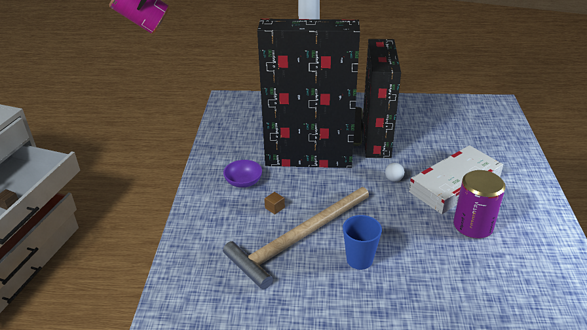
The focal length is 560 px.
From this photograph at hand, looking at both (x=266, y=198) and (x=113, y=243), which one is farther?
(x=113, y=243)

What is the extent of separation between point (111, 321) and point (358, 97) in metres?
1.068

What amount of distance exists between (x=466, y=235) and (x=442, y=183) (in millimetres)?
119

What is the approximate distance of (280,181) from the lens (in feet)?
3.868

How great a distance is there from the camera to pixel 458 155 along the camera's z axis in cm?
117.8

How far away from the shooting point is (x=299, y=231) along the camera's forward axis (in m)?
1.024

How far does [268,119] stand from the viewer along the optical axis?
3.758 feet

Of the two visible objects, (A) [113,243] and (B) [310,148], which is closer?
(B) [310,148]

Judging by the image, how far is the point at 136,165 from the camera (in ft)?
8.026

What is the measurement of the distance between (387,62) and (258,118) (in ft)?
1.229

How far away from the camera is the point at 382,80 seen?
44.07 inches

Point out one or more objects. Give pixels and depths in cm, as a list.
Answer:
- bowl (242, 173): 119.5 cm
- cup (361, 231): 99.1 cm
- box (449, 177): 111.9 cm

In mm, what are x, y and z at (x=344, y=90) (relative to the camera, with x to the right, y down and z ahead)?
(99, -147, 1093)

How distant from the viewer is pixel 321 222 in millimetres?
1051

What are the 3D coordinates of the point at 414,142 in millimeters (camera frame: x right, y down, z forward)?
(277, -52, 1283)

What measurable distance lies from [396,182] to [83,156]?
69.65 inches

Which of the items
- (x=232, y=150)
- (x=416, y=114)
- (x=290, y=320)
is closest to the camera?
(x=290, y=320)

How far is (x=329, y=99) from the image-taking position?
1.108 meters
